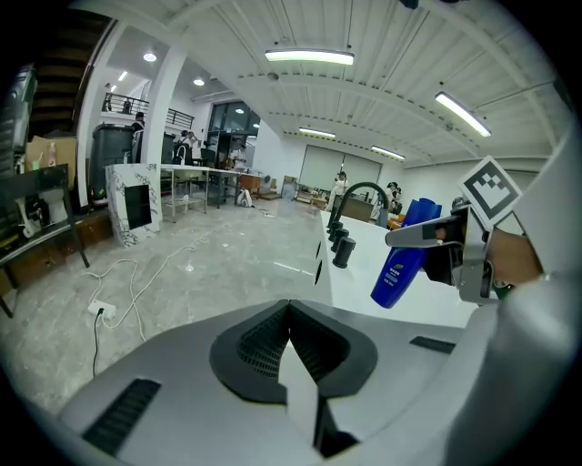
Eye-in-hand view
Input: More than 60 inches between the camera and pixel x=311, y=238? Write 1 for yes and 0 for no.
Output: 1
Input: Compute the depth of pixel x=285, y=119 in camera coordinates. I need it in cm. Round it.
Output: approximately 380 centimeters
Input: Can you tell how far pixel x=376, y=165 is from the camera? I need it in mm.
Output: approximately 4468 millimeters
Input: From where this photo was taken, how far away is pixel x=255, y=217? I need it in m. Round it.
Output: approximately 2.55 meters
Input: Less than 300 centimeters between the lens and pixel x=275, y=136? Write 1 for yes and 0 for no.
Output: 0
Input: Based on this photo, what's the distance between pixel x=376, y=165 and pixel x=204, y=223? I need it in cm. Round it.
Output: approximately 590 centimeters
